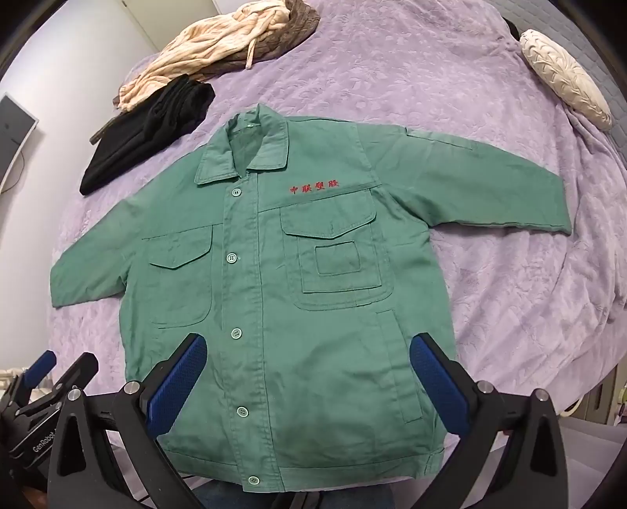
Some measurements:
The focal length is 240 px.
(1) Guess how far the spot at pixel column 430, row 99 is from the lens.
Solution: 37.1 centimetres.
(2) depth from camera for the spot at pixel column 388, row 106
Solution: 37.8 centimetres.
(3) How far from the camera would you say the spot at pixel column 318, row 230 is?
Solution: 31.7 centimetres.
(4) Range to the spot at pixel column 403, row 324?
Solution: 25.6 centimetres.
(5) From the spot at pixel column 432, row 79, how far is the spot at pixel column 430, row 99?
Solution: 10.5 centimetres.
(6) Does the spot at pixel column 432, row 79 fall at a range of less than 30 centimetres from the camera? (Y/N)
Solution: N.
